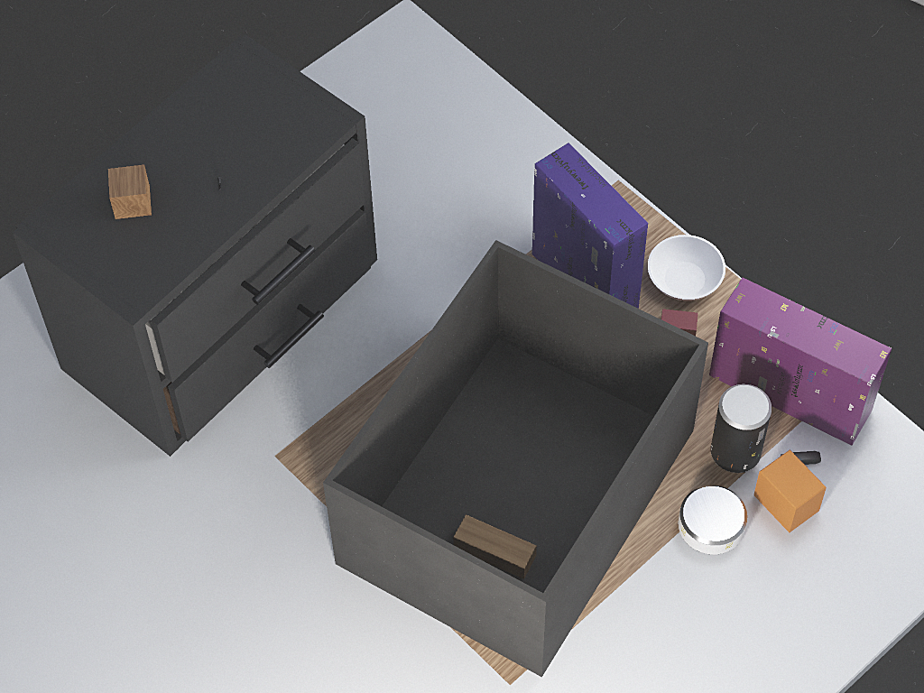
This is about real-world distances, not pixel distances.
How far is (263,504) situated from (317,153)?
46.0 centimetres

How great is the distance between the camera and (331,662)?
248.3cm

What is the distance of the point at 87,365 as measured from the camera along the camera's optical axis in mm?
2613

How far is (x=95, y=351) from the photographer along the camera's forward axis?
2.544 metres

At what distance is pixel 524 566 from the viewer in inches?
98.84

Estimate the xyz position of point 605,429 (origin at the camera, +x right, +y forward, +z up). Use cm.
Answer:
(18.7, 264.7, -10.8)

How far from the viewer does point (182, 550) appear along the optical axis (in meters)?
2.566

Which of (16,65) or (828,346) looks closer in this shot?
(828,346)

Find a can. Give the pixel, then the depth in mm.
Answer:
(712, 520), 2539 mm

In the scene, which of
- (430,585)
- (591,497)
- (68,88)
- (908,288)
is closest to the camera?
(430,585)

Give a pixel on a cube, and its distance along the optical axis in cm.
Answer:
(129,191), 241.5 cm

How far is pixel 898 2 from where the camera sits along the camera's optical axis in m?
4.197

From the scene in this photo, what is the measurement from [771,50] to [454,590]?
6.729ft

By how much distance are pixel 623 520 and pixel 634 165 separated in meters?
1.607

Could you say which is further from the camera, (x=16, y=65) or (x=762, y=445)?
(x=16, y=65)

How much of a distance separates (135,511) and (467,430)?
0.441 meters

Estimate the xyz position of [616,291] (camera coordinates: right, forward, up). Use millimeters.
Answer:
(203, 2656, 72)

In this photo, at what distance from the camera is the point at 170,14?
420.5 centimetres

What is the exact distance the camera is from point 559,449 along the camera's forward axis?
103.61 inches
